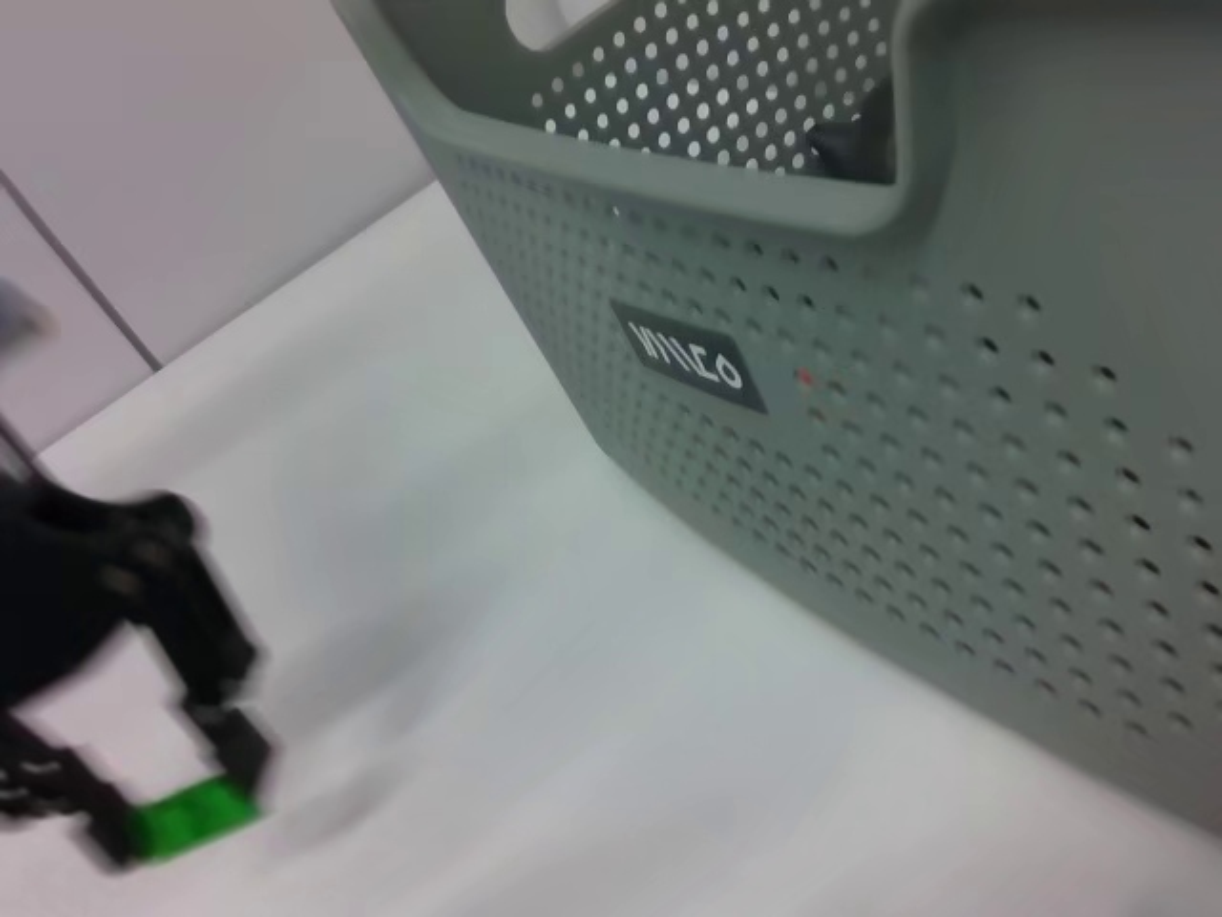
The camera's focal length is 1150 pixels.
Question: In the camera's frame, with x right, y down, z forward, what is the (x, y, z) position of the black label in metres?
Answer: (0.018, -0.025, 0.267)

